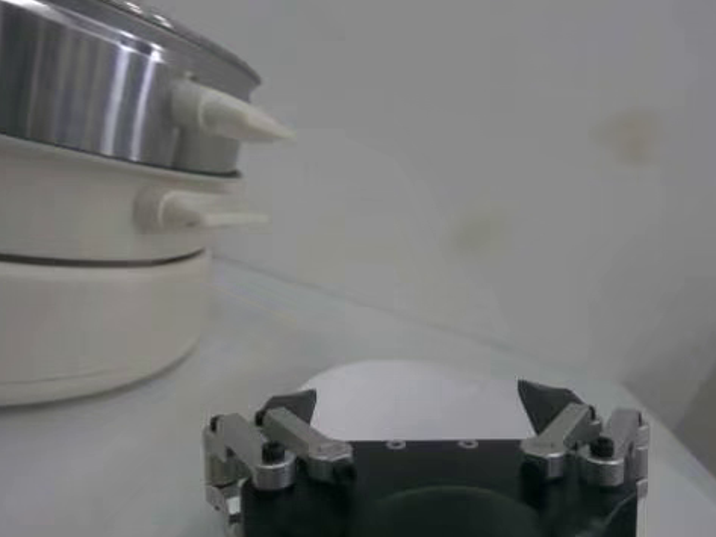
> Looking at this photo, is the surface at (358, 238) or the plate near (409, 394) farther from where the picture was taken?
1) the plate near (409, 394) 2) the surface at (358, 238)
2)
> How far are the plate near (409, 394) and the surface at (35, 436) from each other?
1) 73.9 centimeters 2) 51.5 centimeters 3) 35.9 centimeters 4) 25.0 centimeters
4)
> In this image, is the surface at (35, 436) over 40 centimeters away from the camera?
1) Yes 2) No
2)
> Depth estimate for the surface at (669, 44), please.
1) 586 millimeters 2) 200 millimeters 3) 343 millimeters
1)
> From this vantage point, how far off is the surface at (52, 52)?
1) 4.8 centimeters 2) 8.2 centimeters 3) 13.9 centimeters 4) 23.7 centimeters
4)
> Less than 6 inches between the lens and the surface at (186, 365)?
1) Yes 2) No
2)
